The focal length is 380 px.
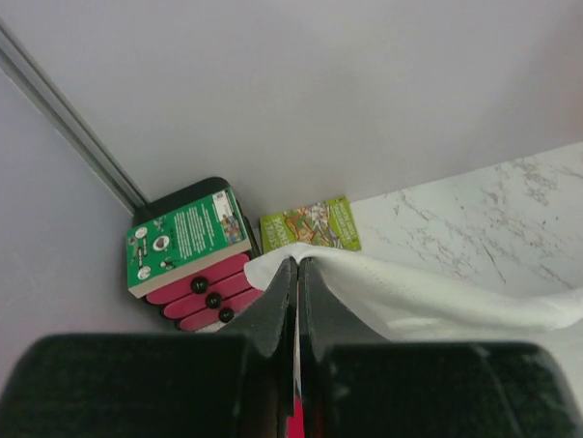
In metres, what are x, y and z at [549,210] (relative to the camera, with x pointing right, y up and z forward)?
(0.505, 0.017, 0.719)

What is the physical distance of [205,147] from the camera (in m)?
0.685

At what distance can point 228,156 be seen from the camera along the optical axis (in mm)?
708

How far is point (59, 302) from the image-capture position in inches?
19.50

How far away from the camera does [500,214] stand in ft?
2.425

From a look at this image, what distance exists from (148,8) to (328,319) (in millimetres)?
552

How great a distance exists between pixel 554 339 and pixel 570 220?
25.6cm

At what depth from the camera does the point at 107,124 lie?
2.040 feet

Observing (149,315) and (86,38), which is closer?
(86,38)

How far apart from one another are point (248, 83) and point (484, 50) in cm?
39.2

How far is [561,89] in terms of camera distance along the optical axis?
0.686m

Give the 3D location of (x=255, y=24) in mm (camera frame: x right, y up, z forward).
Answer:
(-51, 276, 535)

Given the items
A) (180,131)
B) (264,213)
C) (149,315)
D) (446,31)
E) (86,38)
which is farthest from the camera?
(264,213)

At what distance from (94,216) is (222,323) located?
304 millimetres

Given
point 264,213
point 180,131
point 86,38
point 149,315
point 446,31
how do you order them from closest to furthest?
point 86,38
point 446,31
point 180,131
point 149,315
point 264,213

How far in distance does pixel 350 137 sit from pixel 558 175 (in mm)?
448

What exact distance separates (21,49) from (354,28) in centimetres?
46.5

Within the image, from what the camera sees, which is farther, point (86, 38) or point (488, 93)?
point (488, 93)

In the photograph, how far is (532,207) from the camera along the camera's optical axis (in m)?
0.730

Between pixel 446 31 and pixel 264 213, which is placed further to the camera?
pixel 264 213

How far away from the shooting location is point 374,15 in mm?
546

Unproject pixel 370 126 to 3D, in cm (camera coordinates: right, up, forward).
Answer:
(14.6, 17.2, 69.6)

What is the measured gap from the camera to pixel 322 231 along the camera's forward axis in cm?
78.9
